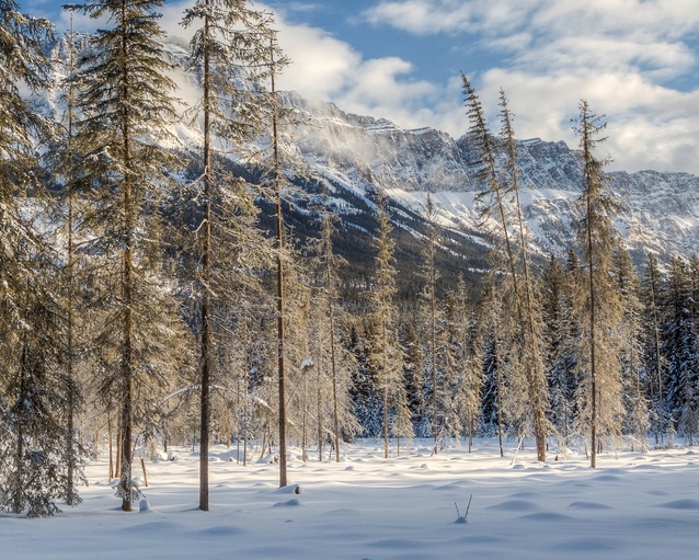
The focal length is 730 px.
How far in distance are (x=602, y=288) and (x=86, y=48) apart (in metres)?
23.6

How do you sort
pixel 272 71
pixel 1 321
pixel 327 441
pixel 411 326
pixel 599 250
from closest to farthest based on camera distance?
pixel 1 321
pixel 272 71
pixel 599 250
pixel 327 441
pixel 411 326

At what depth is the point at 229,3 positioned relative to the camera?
59.2ft

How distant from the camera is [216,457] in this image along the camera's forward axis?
2019 inches

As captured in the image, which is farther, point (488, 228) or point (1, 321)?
point (488, 228)

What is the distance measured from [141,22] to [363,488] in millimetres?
15686

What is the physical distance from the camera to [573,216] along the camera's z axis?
3590cm

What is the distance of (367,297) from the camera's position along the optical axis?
5118 cm

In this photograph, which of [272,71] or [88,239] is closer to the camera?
[88,239]

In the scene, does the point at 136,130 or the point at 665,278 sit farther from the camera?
the point at 665,278

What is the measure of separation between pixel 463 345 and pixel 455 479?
3871 cm

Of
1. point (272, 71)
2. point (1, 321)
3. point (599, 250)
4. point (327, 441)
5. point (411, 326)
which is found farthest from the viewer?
point (411, 326)

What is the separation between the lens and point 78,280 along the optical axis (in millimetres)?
16923

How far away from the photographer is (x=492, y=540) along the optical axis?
11407mm

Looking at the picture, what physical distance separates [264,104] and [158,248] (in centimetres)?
557

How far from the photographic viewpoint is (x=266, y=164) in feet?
70.5

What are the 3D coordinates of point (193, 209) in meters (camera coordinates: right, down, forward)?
(-3.93, -1.76, 17.93)

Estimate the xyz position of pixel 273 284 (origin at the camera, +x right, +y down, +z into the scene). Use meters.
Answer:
(-2.67, 0.13, 24.95)

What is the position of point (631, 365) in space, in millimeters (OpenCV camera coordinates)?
(18106, 5441, 49915)

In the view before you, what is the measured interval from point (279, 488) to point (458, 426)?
3831 cm

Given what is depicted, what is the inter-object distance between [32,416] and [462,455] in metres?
37.4

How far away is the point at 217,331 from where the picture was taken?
59.9ft

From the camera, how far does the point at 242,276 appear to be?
18.2 m
